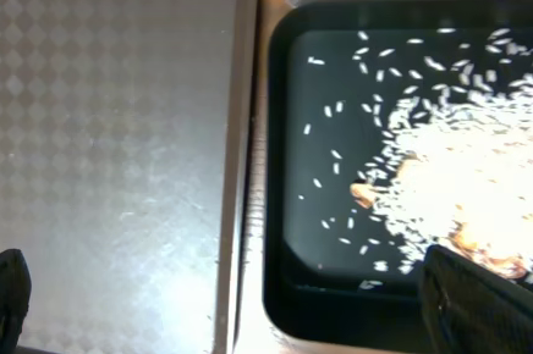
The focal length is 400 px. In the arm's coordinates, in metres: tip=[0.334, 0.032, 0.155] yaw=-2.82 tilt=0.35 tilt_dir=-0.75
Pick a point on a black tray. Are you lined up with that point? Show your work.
Black tray: pixel (322, 310)
Going straight down, the gripper lands at: (260, 166)
Offset right in the image ≈ 0.040 m
Offset up in the image ≈ -0.094 m
Image right, in the arm's axes = (cos(yaw), sin(yaw)) = (cos(-2.82), sin(-2.82)) = (-0.949, -0.316)
Image up, in the arm's axes = (-sin(yaw), cos(yaw)) = (0.316, -0.949)
Move = offset right × image right + offset up × image up = 0.040 × (-0.949, -0.316) + (-0.094) × (0.316, -0.949) = (-0.068, 0.077) m
New position = tip + move = (0.334, 0.032) + (-0.068, 0.077) = (0.266, 0.109) m
Distance to move = √((-0.068)² + 0.077²) = 0.103 m
Lined up (within 0.02 m)? 0.103 ≥ 0.02, so no
